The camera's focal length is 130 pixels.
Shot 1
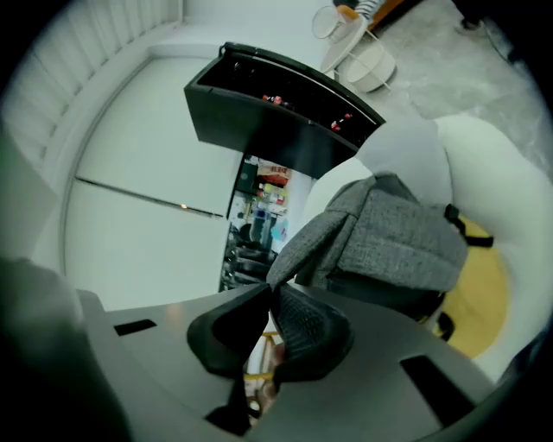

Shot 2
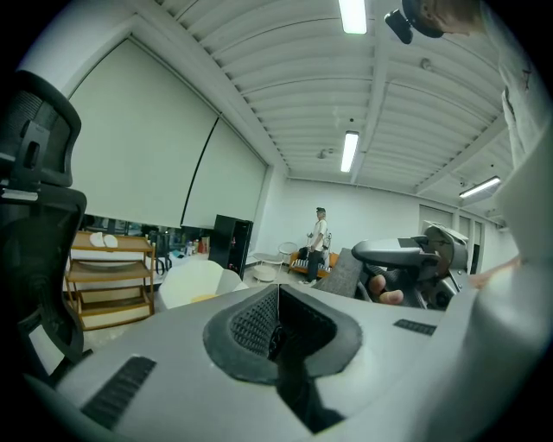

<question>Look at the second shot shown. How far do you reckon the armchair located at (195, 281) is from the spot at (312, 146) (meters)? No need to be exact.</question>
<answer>3.11 m</answer>
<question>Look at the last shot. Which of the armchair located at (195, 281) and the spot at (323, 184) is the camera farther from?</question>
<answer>the spot at (323, 184)</answer>
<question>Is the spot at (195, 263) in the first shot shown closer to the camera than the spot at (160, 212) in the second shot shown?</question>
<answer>yes</answer>
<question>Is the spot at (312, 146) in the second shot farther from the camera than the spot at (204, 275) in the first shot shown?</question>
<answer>yes</answer>
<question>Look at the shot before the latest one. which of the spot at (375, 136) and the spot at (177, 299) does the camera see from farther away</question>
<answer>the spot at (177, 299)</answer>
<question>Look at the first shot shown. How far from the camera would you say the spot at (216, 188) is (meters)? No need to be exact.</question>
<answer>0.88 m</answer>
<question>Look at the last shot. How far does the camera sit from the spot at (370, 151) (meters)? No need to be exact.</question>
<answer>2.13 m</answer>
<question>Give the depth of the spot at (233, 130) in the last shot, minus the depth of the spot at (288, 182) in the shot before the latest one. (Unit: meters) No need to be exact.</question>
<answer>0.98 m</answer>
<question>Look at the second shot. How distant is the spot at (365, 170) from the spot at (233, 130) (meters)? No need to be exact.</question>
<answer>3.17 m</answer>
